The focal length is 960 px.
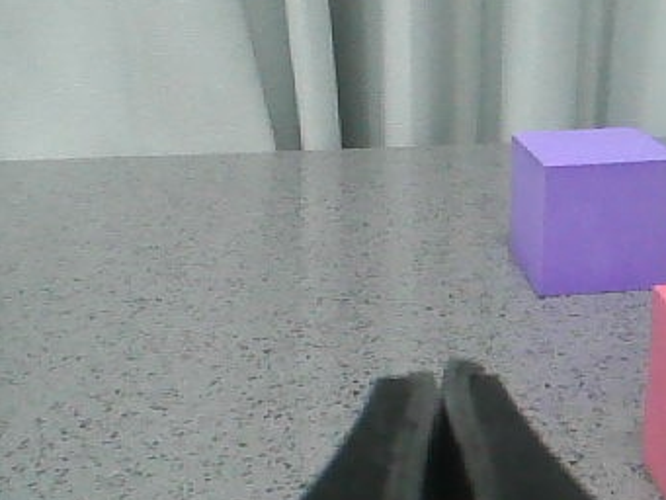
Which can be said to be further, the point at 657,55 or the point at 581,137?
the point at 657,55

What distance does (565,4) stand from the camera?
2.082 ft

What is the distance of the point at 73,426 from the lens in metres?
0.331

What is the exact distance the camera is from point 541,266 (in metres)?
0.403

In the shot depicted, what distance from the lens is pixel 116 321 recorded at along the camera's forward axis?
0.408 m

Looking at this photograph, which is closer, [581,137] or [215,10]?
[581,137]

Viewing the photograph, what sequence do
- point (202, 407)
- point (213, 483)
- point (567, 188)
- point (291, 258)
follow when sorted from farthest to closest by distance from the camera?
point (291, 258)
point (567, 188)
point (202, 407)
point (213, 483)

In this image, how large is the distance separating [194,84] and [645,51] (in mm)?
315

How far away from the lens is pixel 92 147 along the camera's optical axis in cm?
66.1

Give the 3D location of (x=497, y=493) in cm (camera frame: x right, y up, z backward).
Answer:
(1.5, -2.2, -8.8)

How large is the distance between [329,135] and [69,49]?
0.175 metres

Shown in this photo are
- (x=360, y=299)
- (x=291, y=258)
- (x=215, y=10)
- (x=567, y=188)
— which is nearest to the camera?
(x=567, y=188)

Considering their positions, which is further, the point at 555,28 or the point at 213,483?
the point at 555,28

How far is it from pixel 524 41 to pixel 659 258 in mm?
282

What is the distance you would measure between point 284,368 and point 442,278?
0.339 ft

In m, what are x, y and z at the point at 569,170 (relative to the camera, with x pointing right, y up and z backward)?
(0.098, 0.033, -0.388)

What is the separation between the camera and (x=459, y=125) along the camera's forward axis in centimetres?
68.7

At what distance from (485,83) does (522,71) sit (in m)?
0.032

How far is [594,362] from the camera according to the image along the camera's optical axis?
1.151 feet

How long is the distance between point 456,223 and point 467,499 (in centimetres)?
41.6

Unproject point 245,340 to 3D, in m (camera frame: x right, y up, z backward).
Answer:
(-0.034, -0.036, -0.384)

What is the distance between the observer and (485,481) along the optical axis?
90mm

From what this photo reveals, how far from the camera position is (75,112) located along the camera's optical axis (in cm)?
65.3
